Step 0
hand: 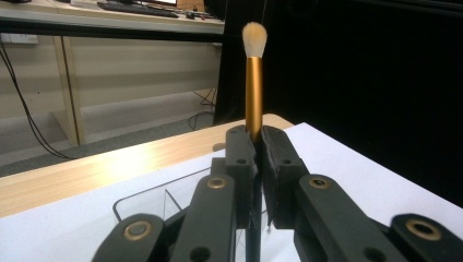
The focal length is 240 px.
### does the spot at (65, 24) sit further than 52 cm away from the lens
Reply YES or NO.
YES

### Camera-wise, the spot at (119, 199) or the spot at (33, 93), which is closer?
the spot at (119, 199)

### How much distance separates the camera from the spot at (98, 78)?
Maybe 131.1 cm.

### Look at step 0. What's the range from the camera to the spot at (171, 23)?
The spot at (171, 23) sits about 141.4 cm away.

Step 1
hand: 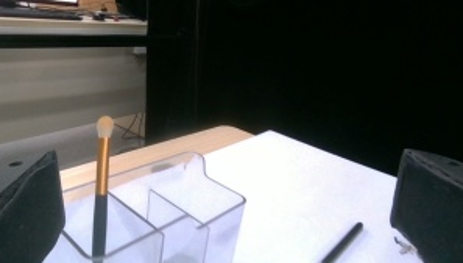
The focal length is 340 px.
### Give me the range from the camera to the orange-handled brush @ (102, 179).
Roughly 19.8 cm.

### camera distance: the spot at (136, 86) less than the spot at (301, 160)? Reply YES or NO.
NO

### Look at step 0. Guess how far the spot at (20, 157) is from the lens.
Its depth is about 122.0 cm.

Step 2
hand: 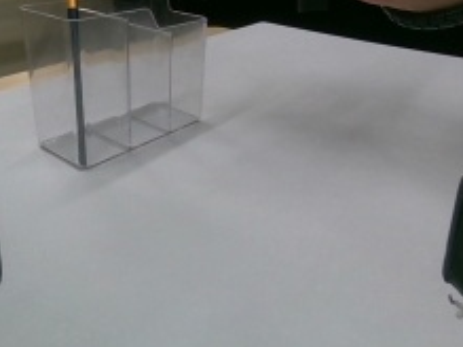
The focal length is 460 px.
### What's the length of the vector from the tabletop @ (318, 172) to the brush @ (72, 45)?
18.3 cm or so.

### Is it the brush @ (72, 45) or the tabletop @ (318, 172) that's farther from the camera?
It's the tabletop.

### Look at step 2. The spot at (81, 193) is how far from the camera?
I'd say 28.0 cm.

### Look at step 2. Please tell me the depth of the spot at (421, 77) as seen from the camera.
The spot at (421, 77) sits about 52.9 cm away.

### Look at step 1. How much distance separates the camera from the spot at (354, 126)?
Depth: 122.5 cm.

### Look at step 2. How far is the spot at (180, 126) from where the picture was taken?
36.7 cm.

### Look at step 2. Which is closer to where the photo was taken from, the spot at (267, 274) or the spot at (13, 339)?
The spot at (13, 339), I think.

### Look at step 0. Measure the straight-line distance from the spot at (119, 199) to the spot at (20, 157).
Best guess: 132.9 cm.

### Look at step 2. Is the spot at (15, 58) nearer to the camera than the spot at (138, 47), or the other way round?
Pretty sure it's the spot at (138, 47).

